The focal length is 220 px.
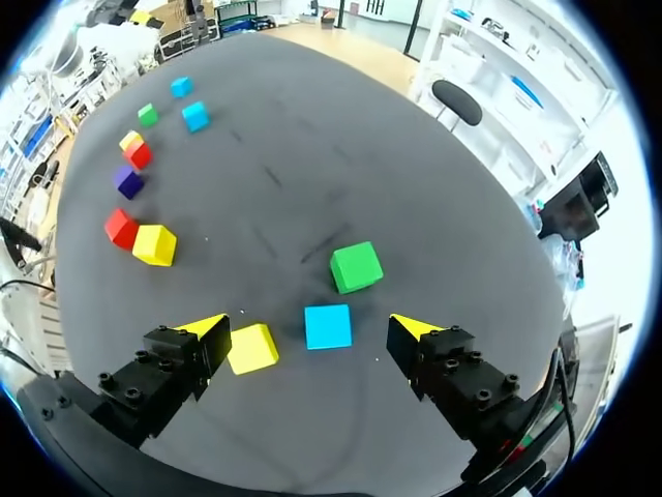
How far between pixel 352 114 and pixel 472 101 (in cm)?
94.5

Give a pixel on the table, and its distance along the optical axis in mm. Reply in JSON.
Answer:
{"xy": [309, 155], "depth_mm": 233}

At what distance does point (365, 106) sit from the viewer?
0.284 metres

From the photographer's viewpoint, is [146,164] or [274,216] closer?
[274,216]

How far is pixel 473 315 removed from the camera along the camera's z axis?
0.174 metres

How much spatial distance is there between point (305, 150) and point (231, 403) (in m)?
0.266

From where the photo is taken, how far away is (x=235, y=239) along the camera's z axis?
19.0 centimetres

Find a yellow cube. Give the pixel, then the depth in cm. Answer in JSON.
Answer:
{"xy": [252, 347], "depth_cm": 13.0}

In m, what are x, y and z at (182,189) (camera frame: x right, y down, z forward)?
(-0.151, -0.057, 0.208)

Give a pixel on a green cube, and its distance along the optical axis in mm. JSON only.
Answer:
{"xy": [356, 266], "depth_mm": 156}

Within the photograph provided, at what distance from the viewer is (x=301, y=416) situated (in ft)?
0.441

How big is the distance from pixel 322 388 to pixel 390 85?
2.364 meters

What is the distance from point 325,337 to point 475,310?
16.5cm

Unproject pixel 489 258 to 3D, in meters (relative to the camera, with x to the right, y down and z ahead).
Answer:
(0.206, 0.021, 0.200)

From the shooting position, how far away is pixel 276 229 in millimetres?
196

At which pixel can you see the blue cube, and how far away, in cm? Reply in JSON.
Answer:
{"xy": [327, 325], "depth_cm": 13.8}

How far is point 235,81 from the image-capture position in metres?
0.305

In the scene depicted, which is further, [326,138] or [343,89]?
[343,89]

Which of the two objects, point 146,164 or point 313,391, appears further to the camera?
point 146,164

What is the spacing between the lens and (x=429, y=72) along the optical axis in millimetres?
1018

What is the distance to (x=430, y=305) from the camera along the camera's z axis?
0.581 feet
